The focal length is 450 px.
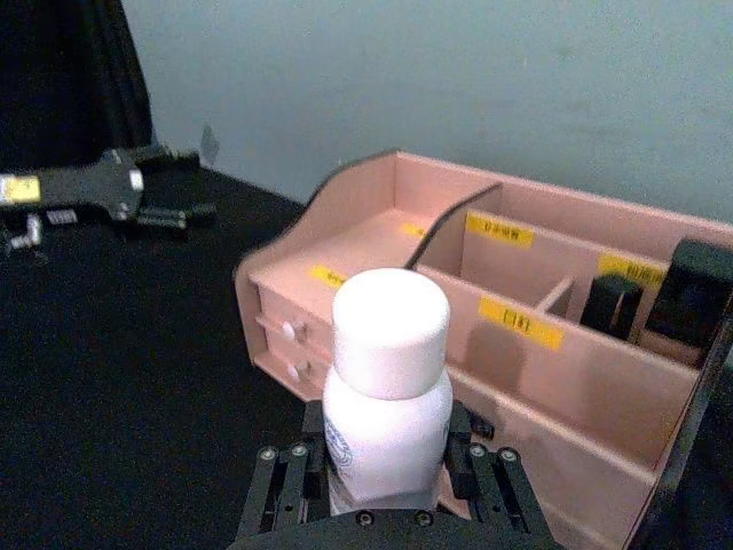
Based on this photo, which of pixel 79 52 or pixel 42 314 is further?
pixel 79 52

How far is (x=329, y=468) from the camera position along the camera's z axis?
148 millimetres

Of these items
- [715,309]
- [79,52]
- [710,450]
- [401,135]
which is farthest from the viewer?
[79,52]

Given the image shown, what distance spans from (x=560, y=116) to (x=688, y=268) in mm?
225

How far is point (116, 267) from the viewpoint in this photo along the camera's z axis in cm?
52.4

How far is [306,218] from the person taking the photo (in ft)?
1.177

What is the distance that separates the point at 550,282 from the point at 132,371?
33.0cm

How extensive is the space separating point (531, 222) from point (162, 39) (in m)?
0.761

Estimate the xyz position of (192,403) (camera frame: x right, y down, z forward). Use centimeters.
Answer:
(-12.8, 9.7, 33.7)

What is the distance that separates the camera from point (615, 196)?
380 millimetres

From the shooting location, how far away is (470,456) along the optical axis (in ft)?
0.449

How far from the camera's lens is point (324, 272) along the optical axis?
1.099 ft

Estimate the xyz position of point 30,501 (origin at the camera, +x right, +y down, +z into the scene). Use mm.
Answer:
(-203, 138, 273)

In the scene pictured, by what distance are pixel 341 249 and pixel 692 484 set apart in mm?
278

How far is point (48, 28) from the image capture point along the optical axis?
79.6 cm

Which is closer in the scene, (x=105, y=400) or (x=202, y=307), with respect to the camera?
(x=105, y=400)

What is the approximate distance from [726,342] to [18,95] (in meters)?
1.039

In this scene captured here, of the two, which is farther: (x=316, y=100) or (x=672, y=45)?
(x=316, y=100)

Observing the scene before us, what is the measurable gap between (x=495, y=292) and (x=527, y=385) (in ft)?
0.272

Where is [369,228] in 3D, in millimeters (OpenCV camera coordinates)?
(5, -41, 400)

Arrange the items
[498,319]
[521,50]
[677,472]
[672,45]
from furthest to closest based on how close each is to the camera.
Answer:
[521,50]
[672,45]
[498,319]
[677,472]

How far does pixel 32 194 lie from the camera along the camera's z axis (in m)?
0.334

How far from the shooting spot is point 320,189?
362mm
